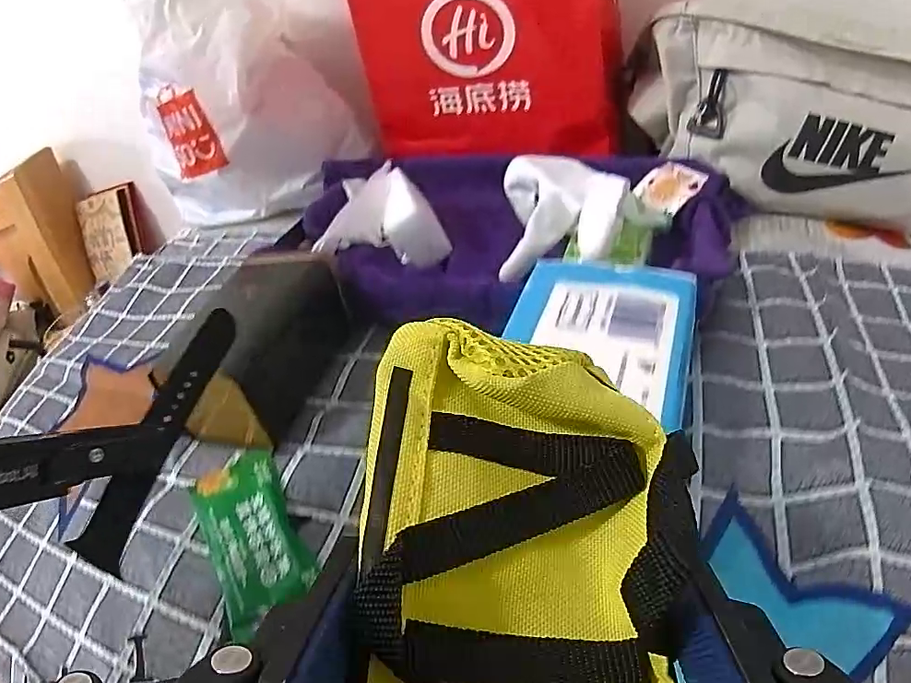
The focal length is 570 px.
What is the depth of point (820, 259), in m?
0.38
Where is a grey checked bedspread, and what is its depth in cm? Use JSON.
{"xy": [908, 430], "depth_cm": 25.9}
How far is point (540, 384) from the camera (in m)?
0.12
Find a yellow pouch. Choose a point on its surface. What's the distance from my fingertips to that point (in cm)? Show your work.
Where the fingertips would meet: at (523, 560), depth ≈ 12.9 cm
Yellow pouch: at (514, 593), depth ≈ 10.1 cm
Ahead = object depth - fingertip depth = 10.1 - 12.9 = -2.8 cm
Right of the fingertips ≈ -0.2 cm
Down from the fingertips ≈ -0.2 cm
Distance = sqrt(ahead^2 + right^2 + down^2) = sqrt((-2.8)^2 + (-0.2)^2 + (-0.2)^2) = 2.8 cm
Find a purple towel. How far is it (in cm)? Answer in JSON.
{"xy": [462, 190], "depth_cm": 49.8}
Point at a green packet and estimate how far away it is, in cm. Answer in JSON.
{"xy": [263, 564], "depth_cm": 25.0}
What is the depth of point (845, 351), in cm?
30.8
